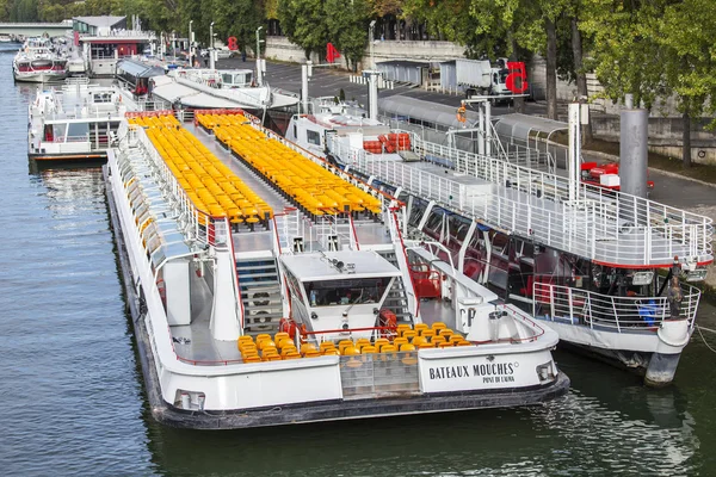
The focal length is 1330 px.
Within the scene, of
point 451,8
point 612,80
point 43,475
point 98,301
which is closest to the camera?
point 43,475

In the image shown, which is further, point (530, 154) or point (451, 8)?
point (451, 8)

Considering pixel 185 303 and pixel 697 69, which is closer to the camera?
pixel 185 303

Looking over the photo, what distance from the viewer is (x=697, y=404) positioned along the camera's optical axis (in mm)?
33406

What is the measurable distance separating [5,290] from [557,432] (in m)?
23.6

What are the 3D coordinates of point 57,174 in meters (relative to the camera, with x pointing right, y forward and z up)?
(-17.37, 77.12, 3.69)

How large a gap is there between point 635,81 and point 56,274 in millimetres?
24651

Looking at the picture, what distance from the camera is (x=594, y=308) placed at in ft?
115

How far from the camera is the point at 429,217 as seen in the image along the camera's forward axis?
4569 centimetres

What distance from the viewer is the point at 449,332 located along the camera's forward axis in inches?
1253

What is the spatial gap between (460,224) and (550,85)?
28772 mm

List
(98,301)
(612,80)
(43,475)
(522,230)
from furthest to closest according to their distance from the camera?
(612,80)
(98,301)
(522,230)
(43,475)

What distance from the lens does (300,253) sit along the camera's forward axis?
114ft

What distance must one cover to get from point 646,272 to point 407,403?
844 centimetres

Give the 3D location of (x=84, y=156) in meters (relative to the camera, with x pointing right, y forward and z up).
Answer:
(-16.34, 79.50, 4.88)

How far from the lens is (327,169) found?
4588 cm

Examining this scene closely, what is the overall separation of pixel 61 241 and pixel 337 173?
16920mm

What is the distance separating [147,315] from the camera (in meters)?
36.1

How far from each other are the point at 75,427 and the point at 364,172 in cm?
2197

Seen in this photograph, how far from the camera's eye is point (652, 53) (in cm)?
5419

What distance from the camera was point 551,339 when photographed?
101 ft

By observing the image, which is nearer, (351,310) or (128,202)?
(351,310)

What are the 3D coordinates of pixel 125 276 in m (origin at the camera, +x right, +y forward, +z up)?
(-7.83, 44.97, -1.27)
